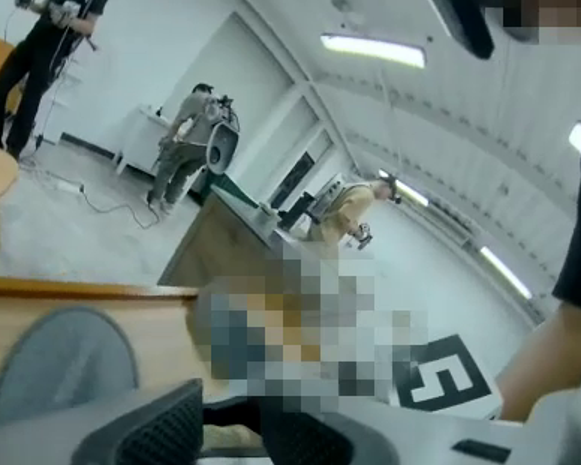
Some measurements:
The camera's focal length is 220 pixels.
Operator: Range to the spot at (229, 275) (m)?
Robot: 0.569 m
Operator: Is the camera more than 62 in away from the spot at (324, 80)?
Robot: Yes
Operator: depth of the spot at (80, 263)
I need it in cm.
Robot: 83.4 cm
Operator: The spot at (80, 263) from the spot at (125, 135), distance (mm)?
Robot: 2200 mm
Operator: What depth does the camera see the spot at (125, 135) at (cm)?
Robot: 227.3 cm
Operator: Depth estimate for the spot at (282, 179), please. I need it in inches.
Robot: 180.8 in
